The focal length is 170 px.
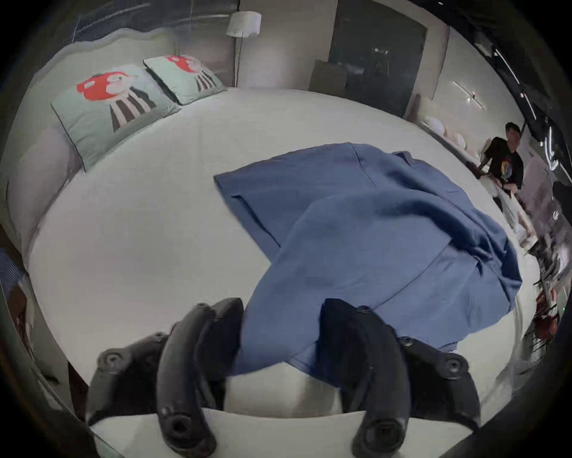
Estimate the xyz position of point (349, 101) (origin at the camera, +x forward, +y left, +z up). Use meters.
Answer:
(0.860, -0.412, 0.840)

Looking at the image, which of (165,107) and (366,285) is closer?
(366,285)

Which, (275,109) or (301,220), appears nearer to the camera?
(301,220)

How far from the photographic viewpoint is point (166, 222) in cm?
14.4

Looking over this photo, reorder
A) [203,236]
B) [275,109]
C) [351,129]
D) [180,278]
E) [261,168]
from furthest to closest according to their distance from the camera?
[275,109] → [351,129] → [261,168] → [203,236] → [180,278]

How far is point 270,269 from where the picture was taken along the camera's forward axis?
121 mm

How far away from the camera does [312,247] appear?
14.6 cm

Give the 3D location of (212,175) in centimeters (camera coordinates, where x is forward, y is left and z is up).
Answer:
(19.4, 9.3, 6.8)

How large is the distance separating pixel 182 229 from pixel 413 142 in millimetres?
716

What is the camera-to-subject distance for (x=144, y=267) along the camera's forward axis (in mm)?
113

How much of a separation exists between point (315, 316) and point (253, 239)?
0.080 metres

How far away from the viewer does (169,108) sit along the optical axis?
0.402 meters

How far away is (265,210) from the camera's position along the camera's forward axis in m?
0.159

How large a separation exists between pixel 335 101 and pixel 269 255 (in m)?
0.980

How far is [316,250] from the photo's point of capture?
0.147 meters

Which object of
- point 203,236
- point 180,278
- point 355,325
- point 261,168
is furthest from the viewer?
point 261,168

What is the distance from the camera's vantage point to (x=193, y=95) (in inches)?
22.10

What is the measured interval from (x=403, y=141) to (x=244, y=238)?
0.566 meters

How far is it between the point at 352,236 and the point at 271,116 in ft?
1.248

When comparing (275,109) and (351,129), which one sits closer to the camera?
(351,129)

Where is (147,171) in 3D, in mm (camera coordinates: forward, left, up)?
(198, 219, 90)

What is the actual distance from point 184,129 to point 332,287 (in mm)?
429

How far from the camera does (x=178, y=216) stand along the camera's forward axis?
150mm
